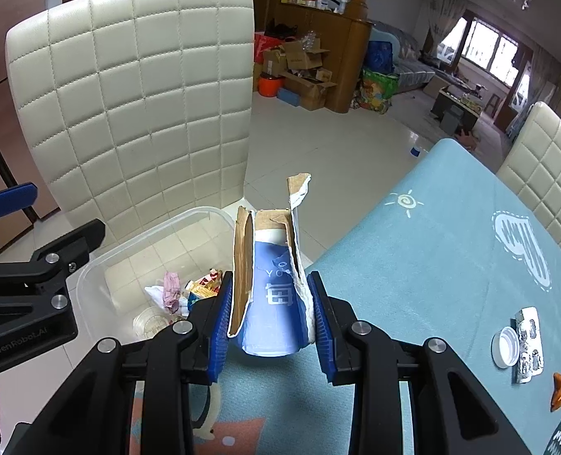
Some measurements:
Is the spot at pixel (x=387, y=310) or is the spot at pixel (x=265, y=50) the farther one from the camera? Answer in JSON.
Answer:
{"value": "spot at pixel (x=265, y=50)"}
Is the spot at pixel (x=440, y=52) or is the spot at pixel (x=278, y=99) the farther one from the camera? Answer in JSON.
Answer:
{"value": "spot at pixel (x=440, y=52)"}
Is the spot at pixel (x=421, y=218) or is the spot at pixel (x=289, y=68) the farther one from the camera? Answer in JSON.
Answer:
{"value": "spot at pixel (x=289, y=68)"}
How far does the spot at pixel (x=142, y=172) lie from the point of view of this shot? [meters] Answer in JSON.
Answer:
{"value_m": 0.39}
